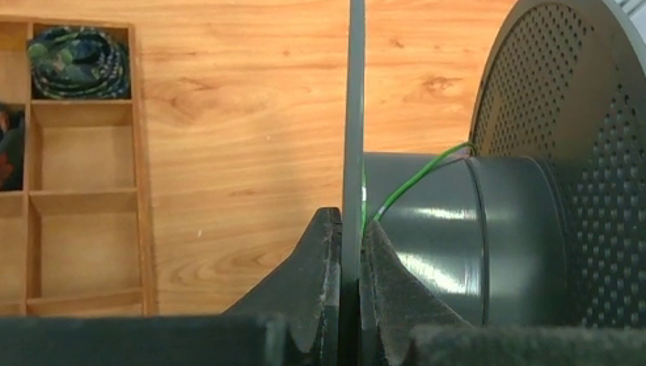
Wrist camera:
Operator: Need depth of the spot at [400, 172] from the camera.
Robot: 17.3 cm
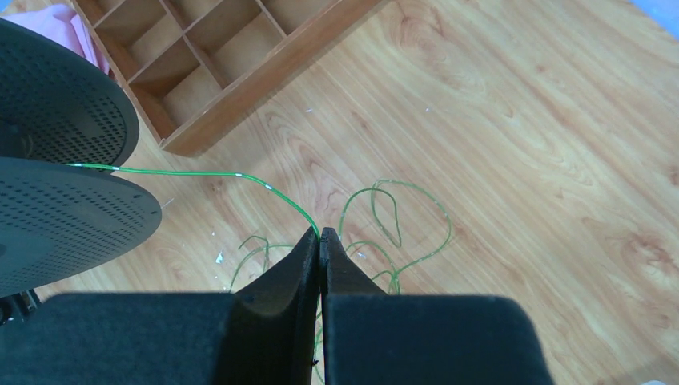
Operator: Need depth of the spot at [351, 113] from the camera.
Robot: 36.8 cm
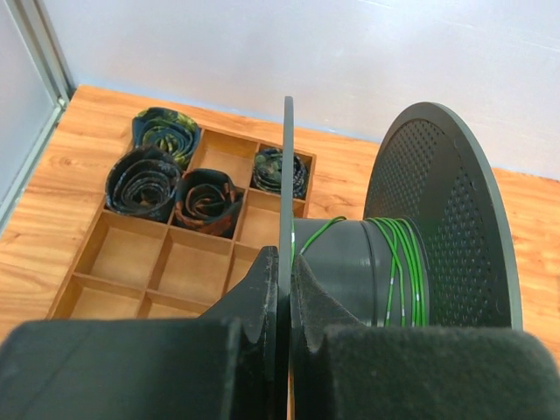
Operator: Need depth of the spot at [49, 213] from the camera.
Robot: 50.6 cm
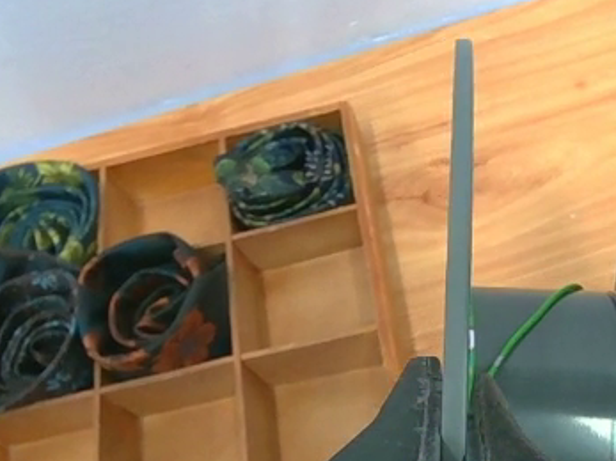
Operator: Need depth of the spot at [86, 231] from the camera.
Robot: 52.3 cm
